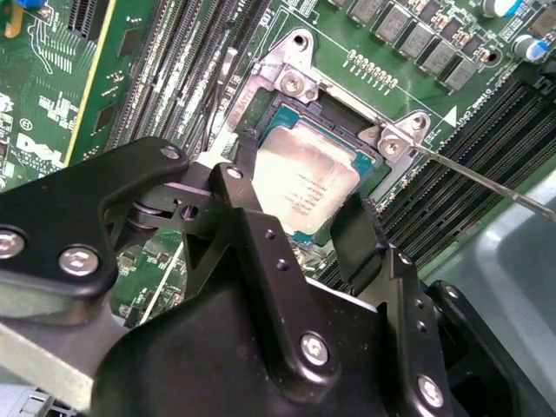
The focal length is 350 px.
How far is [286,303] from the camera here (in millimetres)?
67

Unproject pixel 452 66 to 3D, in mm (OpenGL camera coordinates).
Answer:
(62, 49, -120)

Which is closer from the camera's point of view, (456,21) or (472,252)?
(456,21)

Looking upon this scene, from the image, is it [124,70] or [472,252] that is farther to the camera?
[472,252]

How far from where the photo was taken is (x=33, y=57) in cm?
13.0

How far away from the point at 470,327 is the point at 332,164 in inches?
2.96

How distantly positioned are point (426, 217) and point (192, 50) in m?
0.12

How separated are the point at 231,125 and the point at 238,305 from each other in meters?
0.09

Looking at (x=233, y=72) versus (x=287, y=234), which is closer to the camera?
(x=233, y=72)

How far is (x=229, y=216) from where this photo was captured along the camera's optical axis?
0.09 metres

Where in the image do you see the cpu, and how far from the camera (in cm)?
(307, 185), 14.6 cm

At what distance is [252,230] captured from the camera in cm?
8.2

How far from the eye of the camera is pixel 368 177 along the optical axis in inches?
5.89

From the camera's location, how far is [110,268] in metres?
0.06

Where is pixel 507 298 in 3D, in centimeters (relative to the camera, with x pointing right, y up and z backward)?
(9.5, -3.8, -14.1)

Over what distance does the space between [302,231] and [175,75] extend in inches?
3.34

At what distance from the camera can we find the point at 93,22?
114 mm

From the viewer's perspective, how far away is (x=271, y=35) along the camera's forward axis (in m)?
0.12

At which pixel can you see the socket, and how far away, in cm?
[291, 112], 13.2 cm

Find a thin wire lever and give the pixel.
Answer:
[486, 182]
